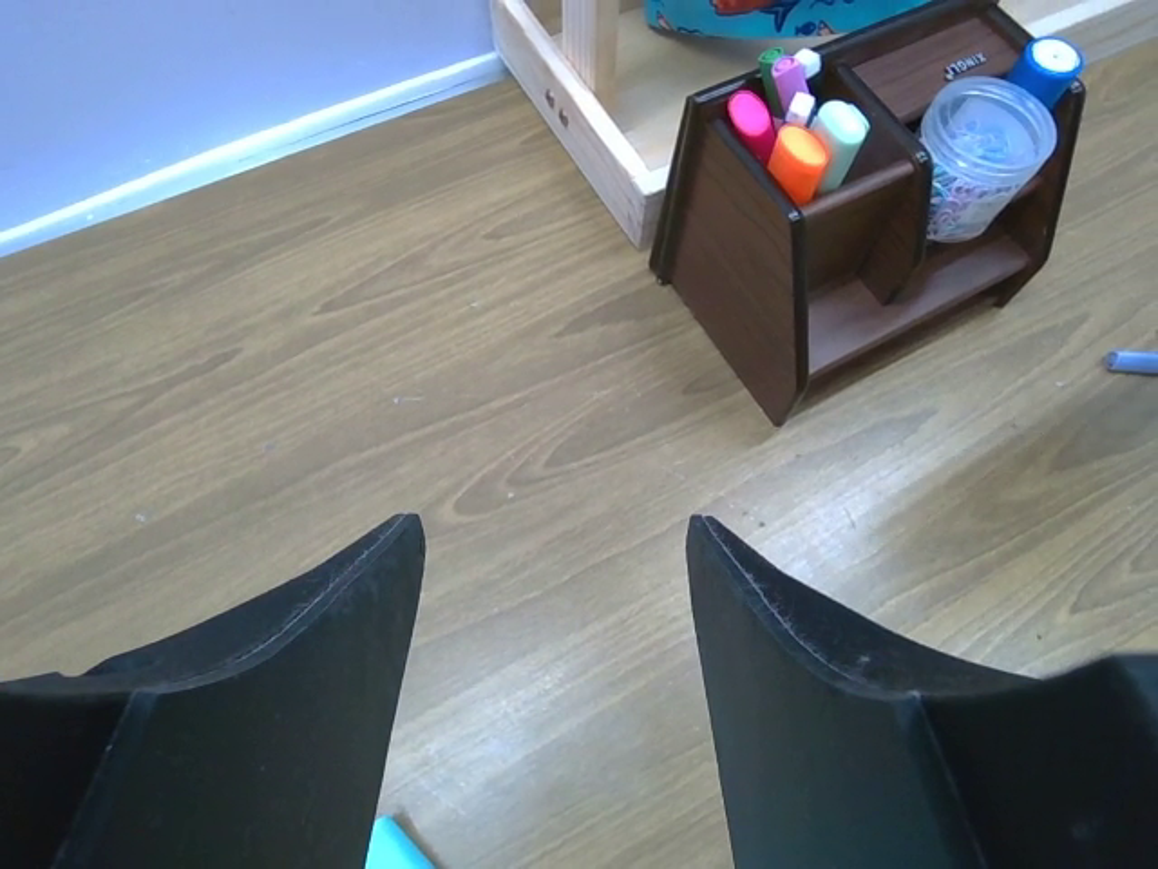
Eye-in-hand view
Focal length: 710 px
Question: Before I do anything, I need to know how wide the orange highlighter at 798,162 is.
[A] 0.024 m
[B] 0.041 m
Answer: [A] 0.024 m

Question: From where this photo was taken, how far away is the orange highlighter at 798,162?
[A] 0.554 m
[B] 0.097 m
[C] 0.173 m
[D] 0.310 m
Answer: [D] 0.310 m

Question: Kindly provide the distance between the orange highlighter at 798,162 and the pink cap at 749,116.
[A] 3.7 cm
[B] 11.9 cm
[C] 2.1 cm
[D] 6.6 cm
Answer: [A] 3.7 cm

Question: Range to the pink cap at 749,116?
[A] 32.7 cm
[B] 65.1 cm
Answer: [A] 32.7 cm

